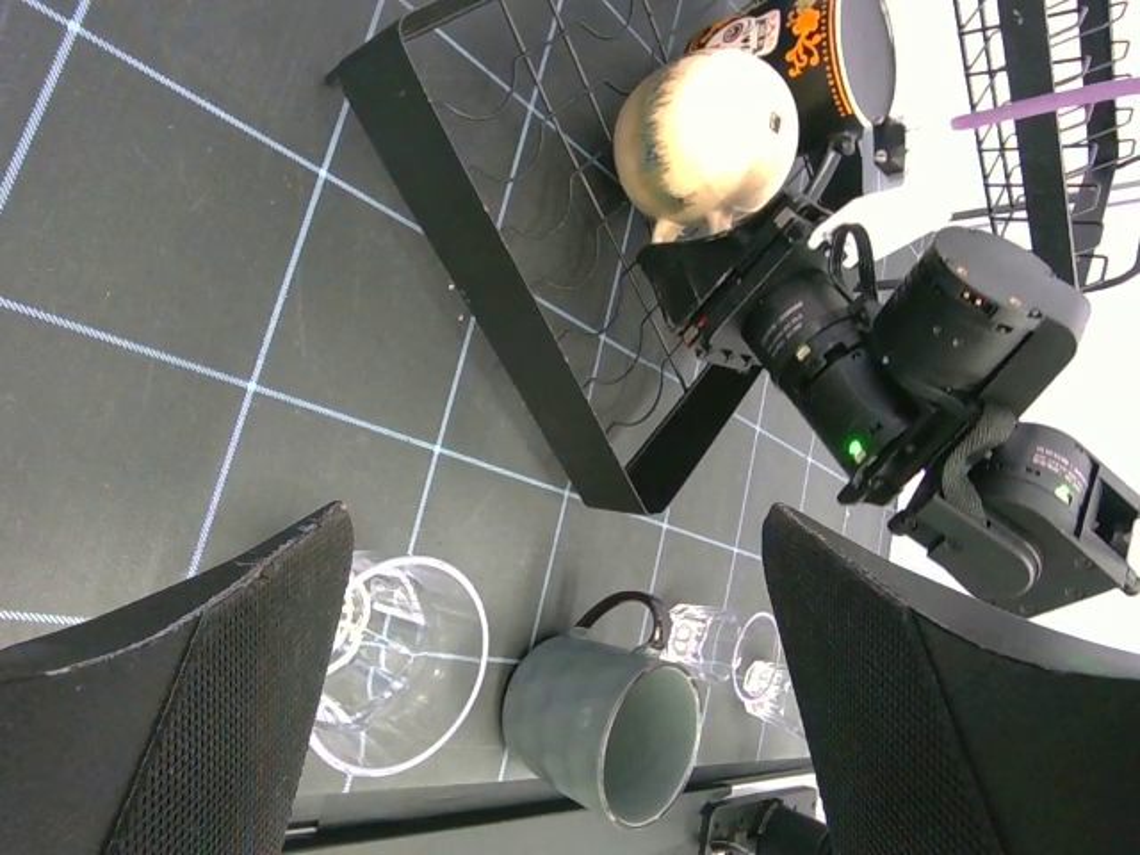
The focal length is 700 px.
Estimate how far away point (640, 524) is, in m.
0.508
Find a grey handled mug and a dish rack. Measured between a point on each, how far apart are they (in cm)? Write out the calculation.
Grey handled mug: at (599, 716), depth ≈ 36.4 cm
Dish rack: at (1051, 168), depth ≈ 33.9 cm
Difference across the image ≈ 35.5 cm
Depth difference = 36.4 - 33.9 = 2.5 cm
Straight-line distance = √(difference across the image² + depth difference²) = √(35.5² + 2.5²) = 35.6 cm
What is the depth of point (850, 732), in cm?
10.1
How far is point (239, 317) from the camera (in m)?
0.308
